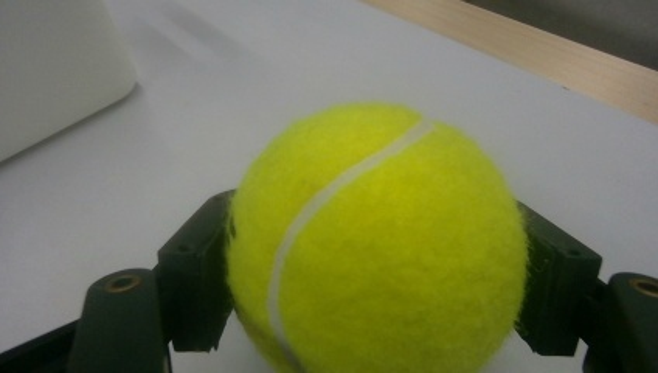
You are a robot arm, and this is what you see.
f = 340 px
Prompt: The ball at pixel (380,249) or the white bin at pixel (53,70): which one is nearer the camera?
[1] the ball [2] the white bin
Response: [1]

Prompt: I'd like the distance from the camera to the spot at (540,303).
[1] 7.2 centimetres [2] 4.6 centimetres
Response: [1]

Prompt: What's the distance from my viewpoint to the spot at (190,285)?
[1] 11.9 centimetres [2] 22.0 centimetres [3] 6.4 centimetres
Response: [3]

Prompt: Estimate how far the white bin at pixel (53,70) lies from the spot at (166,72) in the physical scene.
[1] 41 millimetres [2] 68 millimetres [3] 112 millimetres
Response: [2]

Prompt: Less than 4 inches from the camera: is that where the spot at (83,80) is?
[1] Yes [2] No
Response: [2]

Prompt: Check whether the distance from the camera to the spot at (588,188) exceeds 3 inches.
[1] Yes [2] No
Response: [1]

